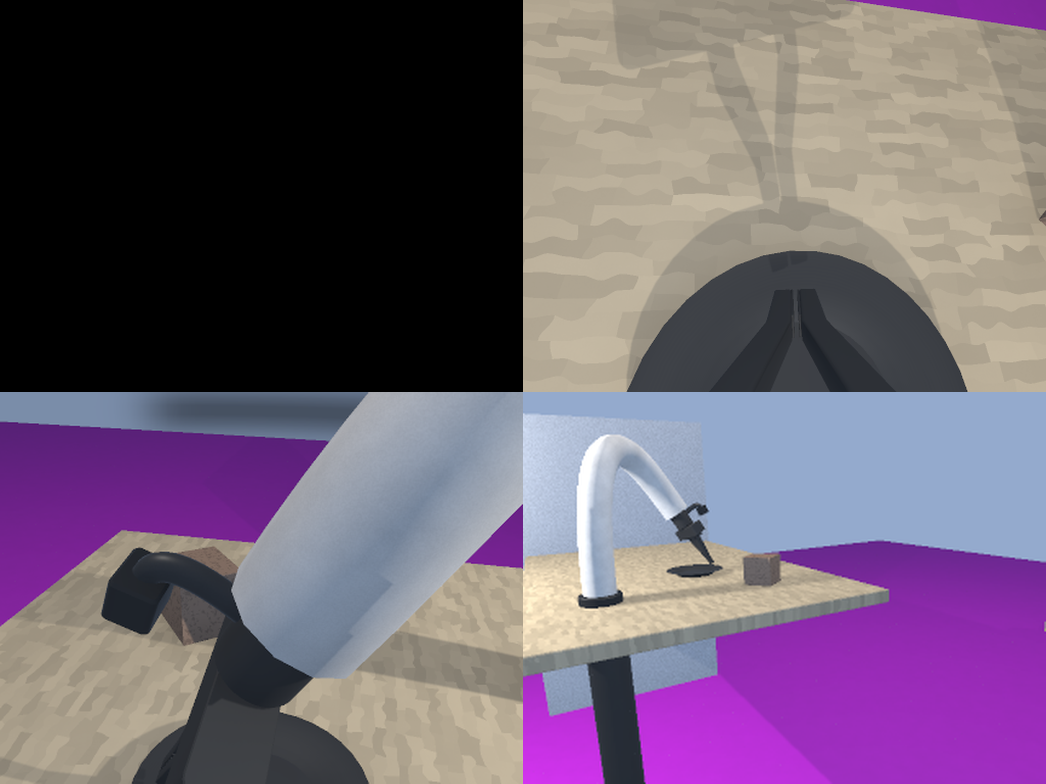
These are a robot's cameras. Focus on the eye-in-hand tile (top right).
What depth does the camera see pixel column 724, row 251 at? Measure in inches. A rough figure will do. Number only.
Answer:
6
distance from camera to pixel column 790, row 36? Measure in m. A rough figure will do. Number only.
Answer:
0.23
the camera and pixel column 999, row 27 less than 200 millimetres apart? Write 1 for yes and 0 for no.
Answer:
0
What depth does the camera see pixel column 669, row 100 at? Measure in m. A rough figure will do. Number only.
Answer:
0.19
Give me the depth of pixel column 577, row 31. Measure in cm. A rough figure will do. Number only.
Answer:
20
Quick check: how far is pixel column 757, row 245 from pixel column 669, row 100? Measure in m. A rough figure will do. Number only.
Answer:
0.11
